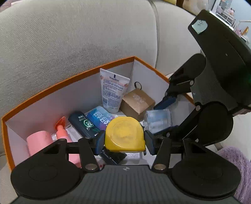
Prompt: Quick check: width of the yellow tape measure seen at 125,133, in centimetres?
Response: Approx. 4.3 cm.

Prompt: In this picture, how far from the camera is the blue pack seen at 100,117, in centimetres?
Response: Approx. 24.9 cm.

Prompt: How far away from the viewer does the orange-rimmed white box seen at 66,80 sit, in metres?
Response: Approx. 0.174 m.

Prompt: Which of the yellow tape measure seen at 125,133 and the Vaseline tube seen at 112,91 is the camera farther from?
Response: The Vaseline tube.

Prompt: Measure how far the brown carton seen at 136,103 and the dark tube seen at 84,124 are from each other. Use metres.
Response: Approx. 0.112 m.

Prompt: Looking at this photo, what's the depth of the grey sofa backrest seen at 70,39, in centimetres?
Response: Approx. 17.8 cm.

